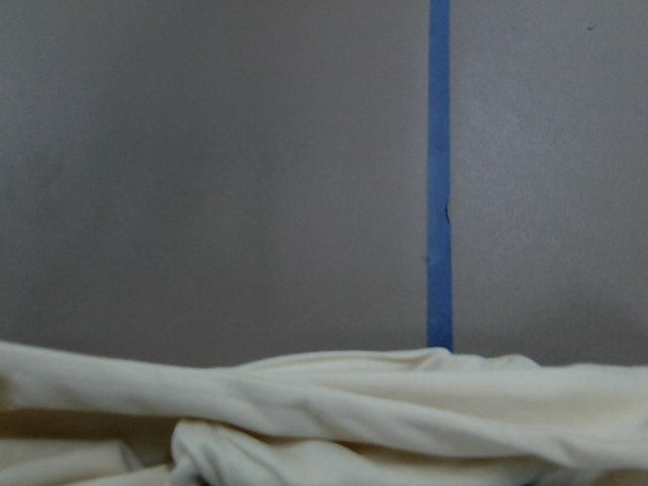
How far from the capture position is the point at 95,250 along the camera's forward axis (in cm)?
20.3

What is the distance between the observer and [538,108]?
0.218 m

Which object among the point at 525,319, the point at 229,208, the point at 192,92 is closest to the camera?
the point at 525,319

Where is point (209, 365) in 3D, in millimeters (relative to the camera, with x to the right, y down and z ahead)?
(-46, 49, 184)

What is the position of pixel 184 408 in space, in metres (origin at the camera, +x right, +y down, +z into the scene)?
(-0.053, 0.063, 0.175)

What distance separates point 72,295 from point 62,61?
4.96 inches

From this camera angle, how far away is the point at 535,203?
202 millimetres

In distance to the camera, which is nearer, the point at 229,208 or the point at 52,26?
the point at 229,208

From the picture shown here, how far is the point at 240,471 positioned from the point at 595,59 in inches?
9.54

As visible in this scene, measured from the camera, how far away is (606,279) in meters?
0.190

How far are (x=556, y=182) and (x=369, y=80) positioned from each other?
9.8cm

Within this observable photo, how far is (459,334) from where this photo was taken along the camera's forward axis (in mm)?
184

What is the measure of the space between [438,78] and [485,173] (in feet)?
0.179

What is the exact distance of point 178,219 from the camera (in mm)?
206

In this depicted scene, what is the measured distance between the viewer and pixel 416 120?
0.219 metres

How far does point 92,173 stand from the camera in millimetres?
216

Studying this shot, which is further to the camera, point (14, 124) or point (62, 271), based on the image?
point (14, 124)

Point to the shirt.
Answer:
(304, 405)
